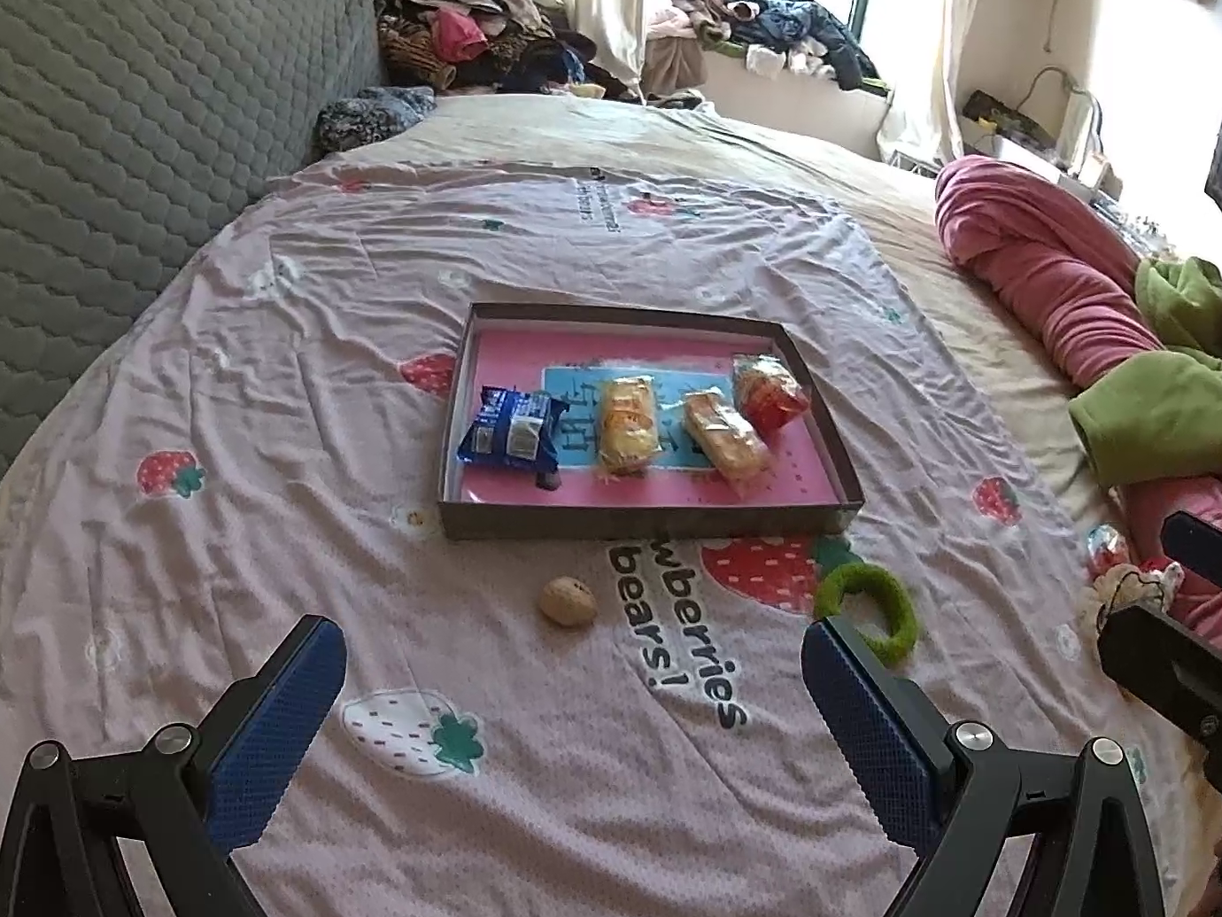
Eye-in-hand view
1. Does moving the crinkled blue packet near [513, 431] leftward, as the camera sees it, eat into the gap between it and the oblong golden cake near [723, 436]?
No
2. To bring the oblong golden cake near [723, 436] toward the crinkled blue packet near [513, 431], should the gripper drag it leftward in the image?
Yes
